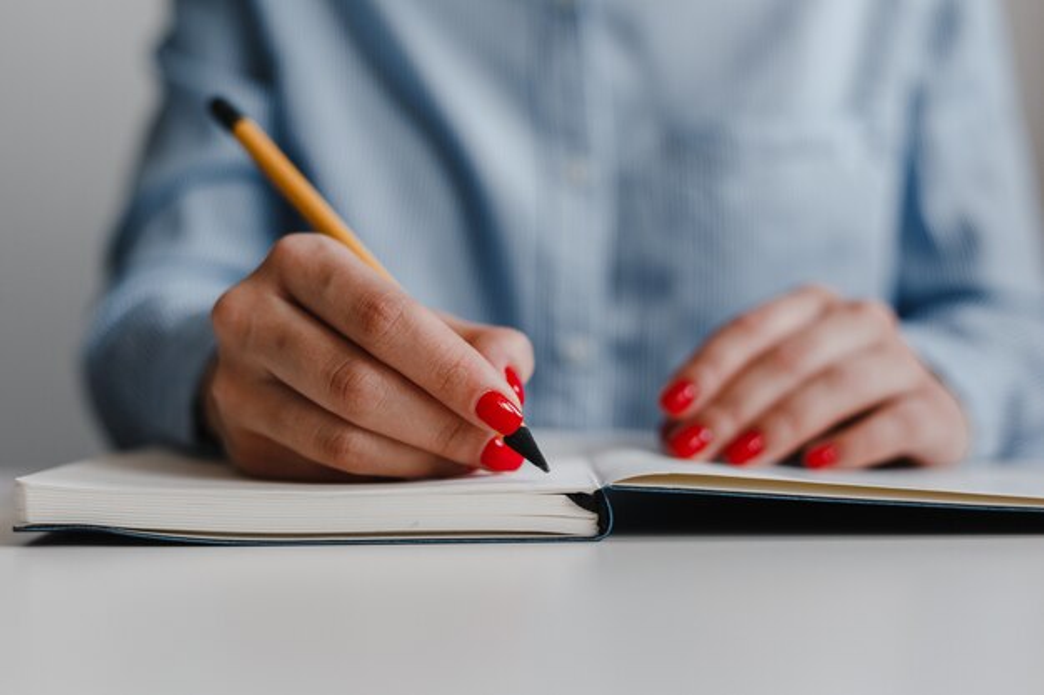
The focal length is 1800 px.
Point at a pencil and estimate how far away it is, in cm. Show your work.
Location: (324, 220)
Endpoints: (217, 97), (547, 470)
Apparent size = √((547 - 217)² + (470 - 97)²) = 498 px
True size ≈ 13.6 cm
Depth = focal length × true size / apparent size = 1800 × 13.6 / 498 = 49.2 cm
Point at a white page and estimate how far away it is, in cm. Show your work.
Location: (304, 505)
Endpoints: (19, 495), (594, 515)
Apparent size = √((594 - 19)² + (515 - 495)²) = 575 px
True size ≈ 13.4 cm
Depth = focal length × true size / apparent size = 1800 × 13.4 / 575 = 41.9 cm
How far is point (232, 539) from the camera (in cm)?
41.6
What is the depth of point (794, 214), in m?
0.68
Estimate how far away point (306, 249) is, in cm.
44.8
